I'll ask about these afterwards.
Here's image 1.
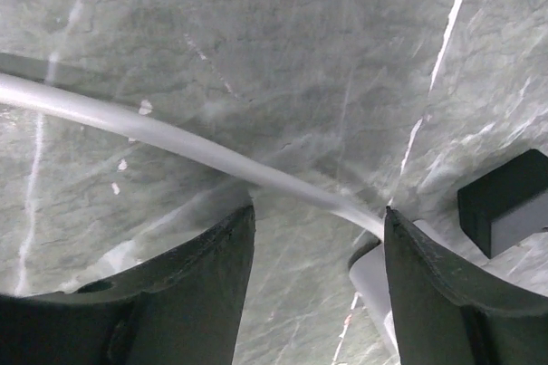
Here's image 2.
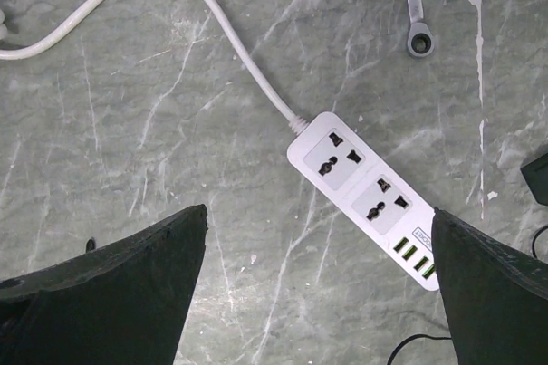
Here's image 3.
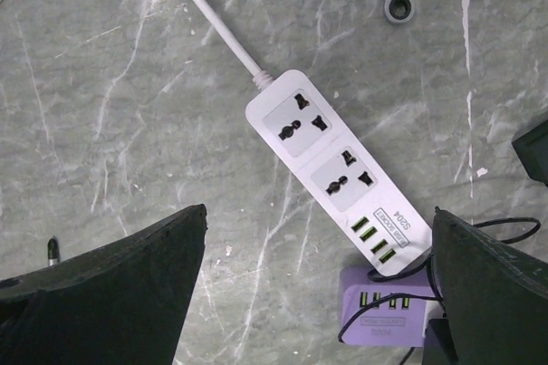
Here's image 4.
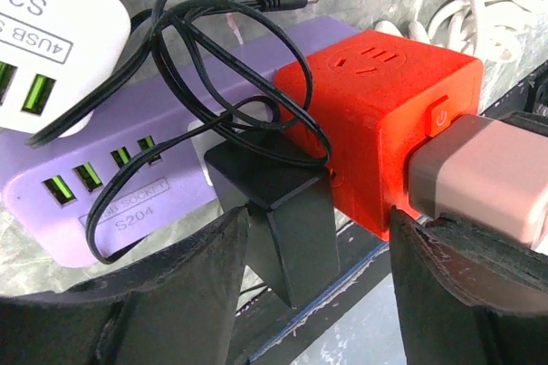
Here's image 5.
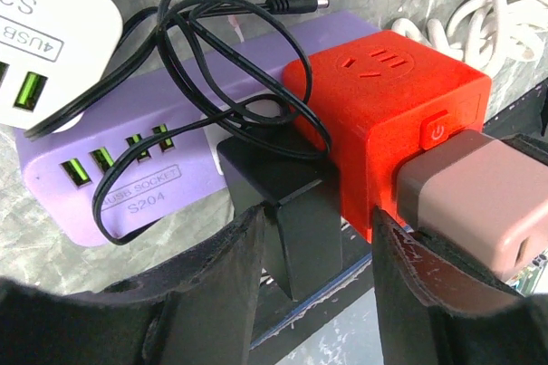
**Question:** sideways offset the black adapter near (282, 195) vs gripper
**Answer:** left: 12 mm

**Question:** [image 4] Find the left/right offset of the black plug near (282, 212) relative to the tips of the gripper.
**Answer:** left: 12 mm

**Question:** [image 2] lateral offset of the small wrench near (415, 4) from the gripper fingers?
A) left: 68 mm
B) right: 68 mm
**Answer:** B) right: 68 mm

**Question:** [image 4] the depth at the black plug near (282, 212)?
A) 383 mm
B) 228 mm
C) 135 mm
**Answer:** C) 135 mm

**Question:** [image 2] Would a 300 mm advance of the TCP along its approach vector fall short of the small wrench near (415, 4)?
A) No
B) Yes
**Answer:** A) No

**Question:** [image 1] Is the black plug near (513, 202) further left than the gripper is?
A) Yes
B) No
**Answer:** B) No

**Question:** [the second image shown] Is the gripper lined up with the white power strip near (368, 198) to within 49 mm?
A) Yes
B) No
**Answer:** B) No

